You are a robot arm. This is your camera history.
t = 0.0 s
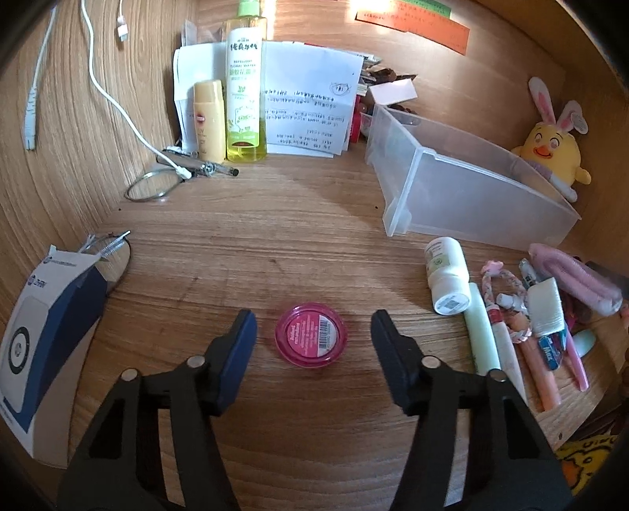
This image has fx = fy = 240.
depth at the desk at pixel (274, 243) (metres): 0.172
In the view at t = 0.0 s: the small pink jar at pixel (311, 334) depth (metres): 0.119
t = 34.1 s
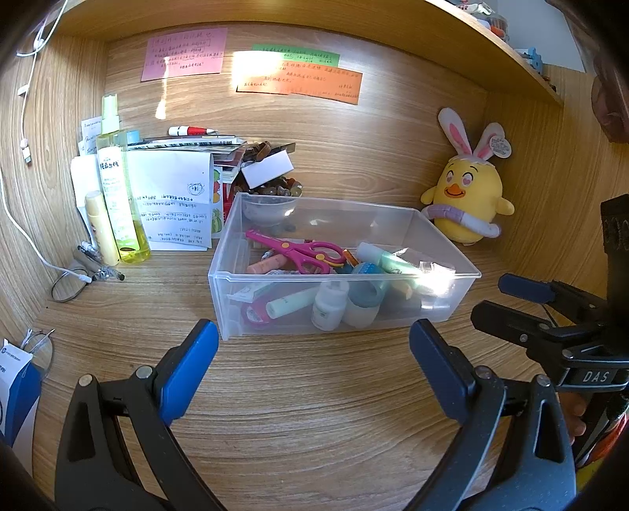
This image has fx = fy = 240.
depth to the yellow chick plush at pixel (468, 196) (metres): 0.361
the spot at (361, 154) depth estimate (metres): 0.418
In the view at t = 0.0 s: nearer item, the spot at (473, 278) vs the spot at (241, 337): spot at (241, 337)
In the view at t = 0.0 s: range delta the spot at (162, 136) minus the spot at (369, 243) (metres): 0.072
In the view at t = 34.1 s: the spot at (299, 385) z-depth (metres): 0.174
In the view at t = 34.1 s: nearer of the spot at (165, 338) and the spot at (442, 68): spot at (165, 338)
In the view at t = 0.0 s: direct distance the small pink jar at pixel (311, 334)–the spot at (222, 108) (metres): 0.236
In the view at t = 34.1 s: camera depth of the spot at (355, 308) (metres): 0.204
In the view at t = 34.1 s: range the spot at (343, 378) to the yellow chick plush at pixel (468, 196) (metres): 0.371
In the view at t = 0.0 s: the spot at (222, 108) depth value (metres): 0.208
